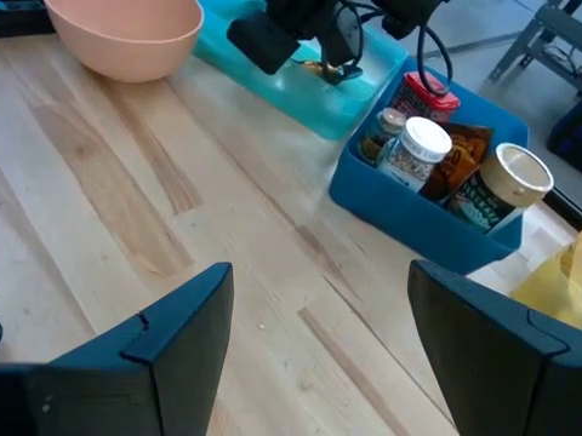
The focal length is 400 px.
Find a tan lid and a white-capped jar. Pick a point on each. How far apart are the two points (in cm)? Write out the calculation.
Tan lid: pixel (517, 175), depth ≈ 35.5 cm
White-capped jar: pixel (417, 150), depth ≈ 33.4 cm
Offset across the image ≈ 9.9 cm
Depth offset = 35.5 - 33.4 = 2.1 cm
Straight-line distance = √(offset across the image² + depth offset²) = √(9.9² + 2.1²) = 10.1 cm
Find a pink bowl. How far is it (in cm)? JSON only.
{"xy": [118, 23], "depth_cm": 44.2}
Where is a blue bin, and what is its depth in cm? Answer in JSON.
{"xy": [411, 218], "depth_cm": 37.6}
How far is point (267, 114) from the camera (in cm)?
46.9
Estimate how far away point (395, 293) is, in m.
0.366
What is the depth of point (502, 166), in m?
0.342
